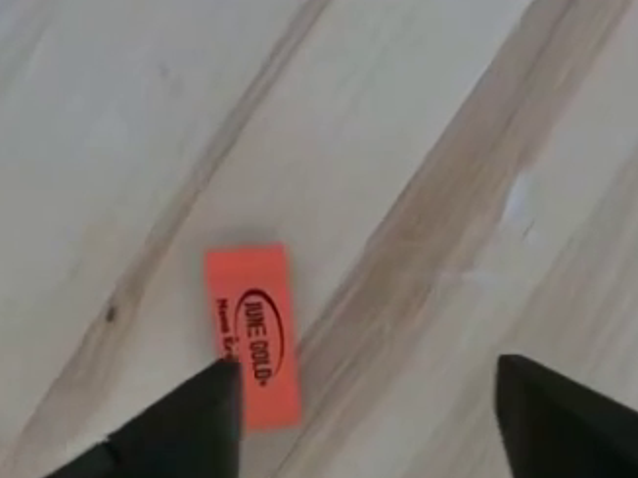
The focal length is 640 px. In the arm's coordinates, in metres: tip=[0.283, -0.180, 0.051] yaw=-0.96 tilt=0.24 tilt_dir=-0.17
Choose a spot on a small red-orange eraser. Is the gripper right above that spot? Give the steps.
Small red-orange eraser: pixel (247, 271)
Where the gripper would land: (307, 299)
Error right in the image ~ -0.016 m
Error up in the image ~ 0.010 m
Image right, in the arm's axes = (cos(yaw), sin(yaw)) = (cos(-0.96), sin(-0.96)) = (0.574, -0.819)
Image up, in the arm's axes = (-sin(yaw), cos(yaw)) = (0.819, 0.574)
Move = error right * image right + error up * image up = -0.016 * (0.574, -0.819) + 0.010 * (0.819, 0.574) = (-0.001, 0.019) m
Goal = tip + move = (0.283, -0.180) + (-0.001, 0.019) = (0.282, -0.161) m
Length of the move = sqrt((-0.001)**2 + 0.019**2) = 0.019 m
Lined up (within 0.02 m)? 0.019 < 0.02, so yes
